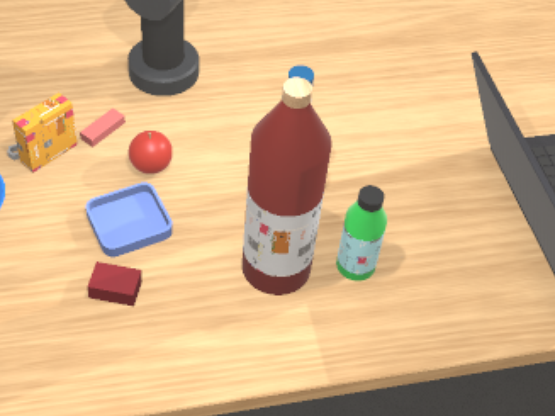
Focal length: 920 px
does the bottle at pixel (285, 192) exceed 17 inches in distance from the camera
yes
does the spot at (355, 248) exceed 70 inches in distance from the camera
no
does the box at pixel (44, 131) exceed 90 inches in distance from the camera
no
does the spot at (94, 112) exceed 100 inches in distance from the camera
no
does the spot at (280, 230) exceed 30 inches in distance from the camera
yes
does the spot at (102, 245) exceed 22 inches in distance from the camera
yes
